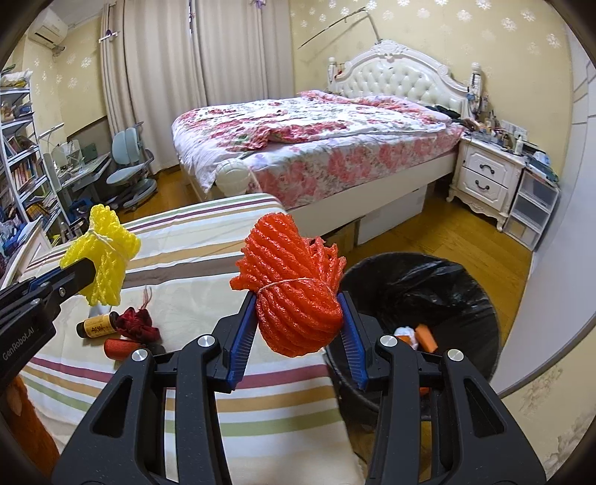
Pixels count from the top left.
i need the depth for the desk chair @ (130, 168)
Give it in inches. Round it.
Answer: 70 in.
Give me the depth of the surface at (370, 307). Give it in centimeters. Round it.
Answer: 38 cm.
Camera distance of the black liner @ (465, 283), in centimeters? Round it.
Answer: 30 cm.
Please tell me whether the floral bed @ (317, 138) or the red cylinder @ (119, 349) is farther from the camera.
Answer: The floral bed.
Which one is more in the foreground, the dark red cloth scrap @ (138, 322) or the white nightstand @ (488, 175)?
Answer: The dark red cloth scrap.
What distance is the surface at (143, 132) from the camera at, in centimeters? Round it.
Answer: 200 cm.
